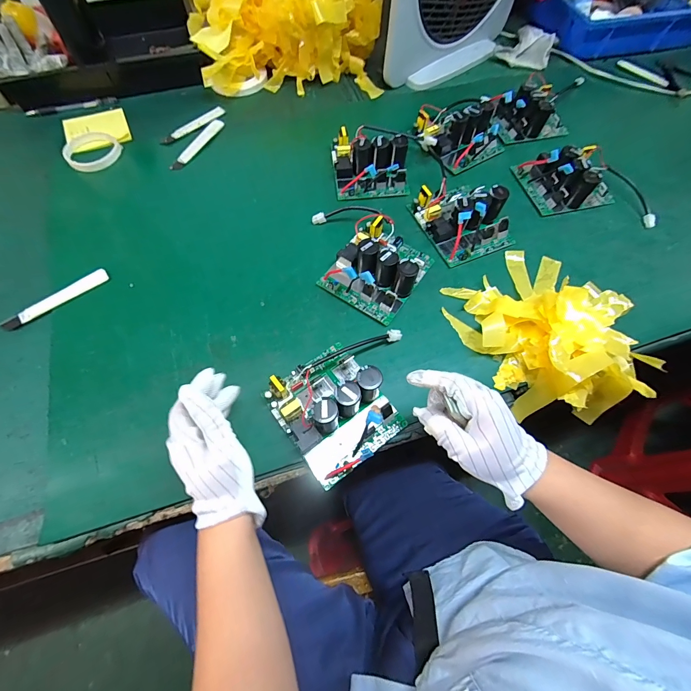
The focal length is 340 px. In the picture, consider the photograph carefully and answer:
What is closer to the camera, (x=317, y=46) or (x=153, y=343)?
(x=153, y=343)

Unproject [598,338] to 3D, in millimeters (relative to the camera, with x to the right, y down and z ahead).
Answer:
(298, -8, 400)

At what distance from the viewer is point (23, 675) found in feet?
2.720

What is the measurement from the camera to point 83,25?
61.1 cm

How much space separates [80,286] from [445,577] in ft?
2.014

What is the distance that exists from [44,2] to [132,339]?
0.626m

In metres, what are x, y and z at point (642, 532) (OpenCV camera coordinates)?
(0.262, 0.165, 0.299)

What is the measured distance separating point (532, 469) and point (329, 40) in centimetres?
77.6

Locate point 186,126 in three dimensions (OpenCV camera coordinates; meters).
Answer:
(-0.295, -0.406, 0.627)

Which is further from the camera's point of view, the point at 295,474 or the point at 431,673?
the point at 295,474

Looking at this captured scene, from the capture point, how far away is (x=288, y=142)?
2.087 ft

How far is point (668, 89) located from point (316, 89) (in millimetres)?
754

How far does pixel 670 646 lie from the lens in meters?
0.187

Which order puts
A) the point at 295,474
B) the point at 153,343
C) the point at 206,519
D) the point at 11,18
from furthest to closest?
the point at 11,18, the point at 153,343, the point at 295,474, the point at 206,519

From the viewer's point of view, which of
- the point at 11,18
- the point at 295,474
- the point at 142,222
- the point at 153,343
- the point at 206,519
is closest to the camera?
the point at 206,519

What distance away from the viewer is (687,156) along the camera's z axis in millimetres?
698

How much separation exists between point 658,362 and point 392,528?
42.3 cm

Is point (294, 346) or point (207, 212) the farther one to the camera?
point (207, 212)

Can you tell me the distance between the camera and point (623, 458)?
0.970 meters

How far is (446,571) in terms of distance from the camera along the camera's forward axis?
1.360 ft

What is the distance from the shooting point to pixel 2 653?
2.753 feet

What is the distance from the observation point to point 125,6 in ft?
2.044

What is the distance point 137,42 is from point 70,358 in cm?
66.2
